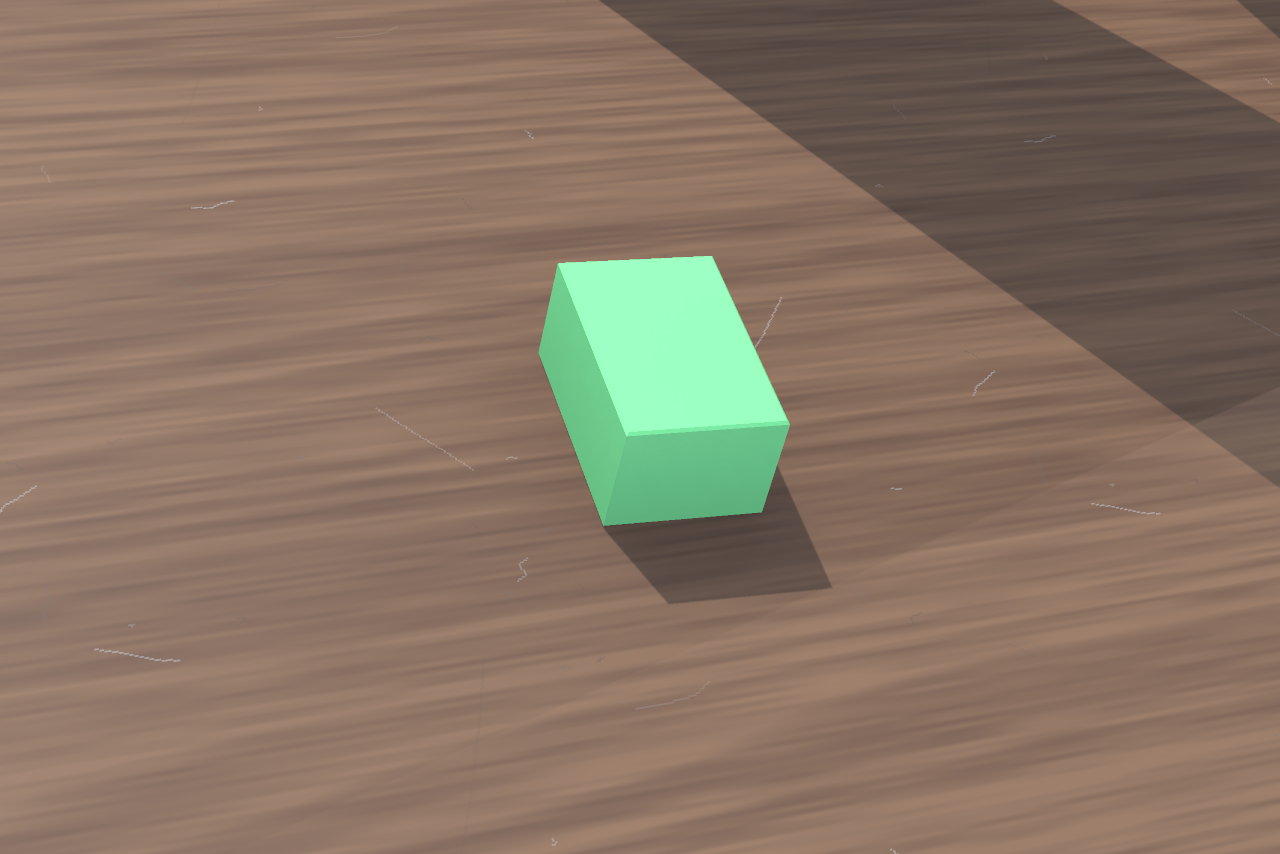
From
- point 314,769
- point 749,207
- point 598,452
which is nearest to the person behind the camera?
point 314,769

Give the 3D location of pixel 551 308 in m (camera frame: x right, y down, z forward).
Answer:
(-0.016, -0.022, 0.450)

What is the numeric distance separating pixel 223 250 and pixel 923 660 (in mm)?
154

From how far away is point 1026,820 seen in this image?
0.400 metres

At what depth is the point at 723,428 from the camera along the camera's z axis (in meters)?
0.421

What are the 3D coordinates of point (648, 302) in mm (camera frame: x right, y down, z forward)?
(2, -23, 440)

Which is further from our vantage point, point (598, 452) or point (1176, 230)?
point (1176, 230)

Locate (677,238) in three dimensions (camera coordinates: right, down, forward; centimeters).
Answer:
(0.8, -3.8, 49.3)

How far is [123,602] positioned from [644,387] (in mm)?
96

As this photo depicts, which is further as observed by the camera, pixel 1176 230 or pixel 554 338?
pixel 1176 230

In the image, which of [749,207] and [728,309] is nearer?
[728,309]

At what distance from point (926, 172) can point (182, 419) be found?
180mm

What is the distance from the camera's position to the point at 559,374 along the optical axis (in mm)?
448

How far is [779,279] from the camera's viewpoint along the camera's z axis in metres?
0.490

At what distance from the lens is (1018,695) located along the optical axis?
0.420 metres

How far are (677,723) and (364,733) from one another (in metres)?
0.052

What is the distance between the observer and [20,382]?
0.429 metres

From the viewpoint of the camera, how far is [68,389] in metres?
0.430

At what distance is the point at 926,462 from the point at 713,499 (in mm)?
49

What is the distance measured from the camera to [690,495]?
431 mm

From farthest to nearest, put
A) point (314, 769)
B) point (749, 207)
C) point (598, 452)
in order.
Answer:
1. point (749, 207)
2. point (598, 452)
3. point (314, 769)

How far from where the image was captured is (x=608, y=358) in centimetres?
42.7
